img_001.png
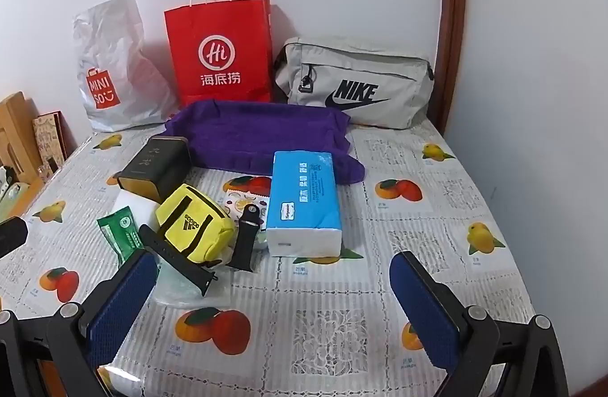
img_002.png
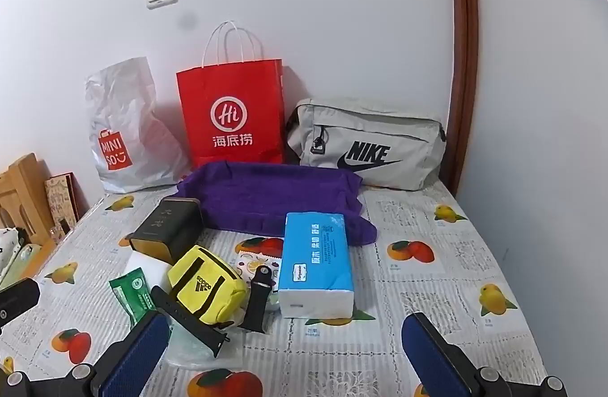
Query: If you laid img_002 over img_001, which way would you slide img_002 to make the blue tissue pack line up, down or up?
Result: up
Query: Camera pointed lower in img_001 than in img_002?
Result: yes
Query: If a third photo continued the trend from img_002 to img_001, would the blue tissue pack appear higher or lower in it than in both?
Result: higher
